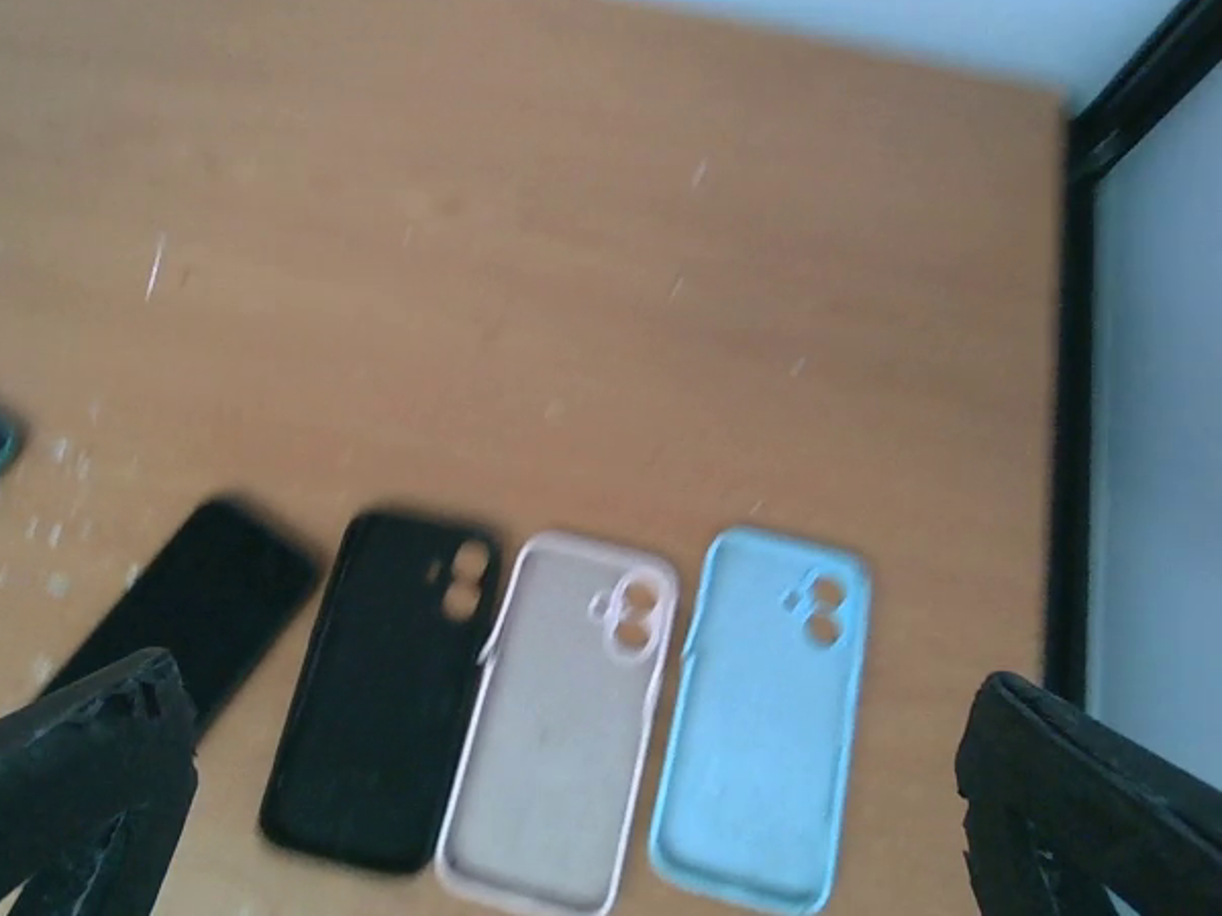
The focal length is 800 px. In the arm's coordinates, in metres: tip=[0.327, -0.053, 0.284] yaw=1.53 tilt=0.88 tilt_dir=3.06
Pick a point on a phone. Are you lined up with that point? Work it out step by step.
Phone: pixel (227, 584)
Going straight down, the gripper lands at: (556, 736)
Error right in the picture ≈ -0.153 m
Error up in the picture ≈ 0.065 m
Picture right, in the arm's axes = (cos(yaw), sin(yaw)) = (cos(1.53), sin(1.53)) = (0.041, 0.999)
Picture up, in the arm's axes = (-sin(yaw), cos(yaw)) = (-0.999, 0.041)
Move = error right × picture right + error up × picture up = -0.153 × (0.041, 0.999) + 0.065 × (-0.999, 0.041) = (-0.071, -0.150) m
Goal = tip + move = (0.327, -0.053) + (-0.071, -0.150) = (0.256, -0.203) m
Distance to move = √((-0.071)² + (-0.150)²) = 0.166 m
Lined up (within 0.02 m)? 0.166 ≥ 0.02, so no
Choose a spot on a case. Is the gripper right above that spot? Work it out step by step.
Case: pixel (753, 788)
Going straight down, the gripper lands at: (556, 736)
Error right in the picture ≈ 0.085 m
Error up in the picture ≈ -0.022 m
Picture right, in the arm's axes = (cos(yaw), sin(yaw)) = (cos(1.53), sin(1.53)) = (0.041, 0.999)
Picture up, in the arm's axes = (-sin(yaw), cos(yaw)) = (-0.999, 0.041)
Move = error right × picture right + error up × picture up = 0.085 × (0.041, 0.999) + (-0.022) × (-0.999, 0.041) = (0.025, 0.084) m
Goal = tip + move = (0.327, -0.053) + (0.025, 0.084) = (0.352, 0.031) m
Distance to move = √(0.025² + 0.084²) = 0.088 m
Lined up (within 0.02 m)? 0.088 ≥ 0.02, so no
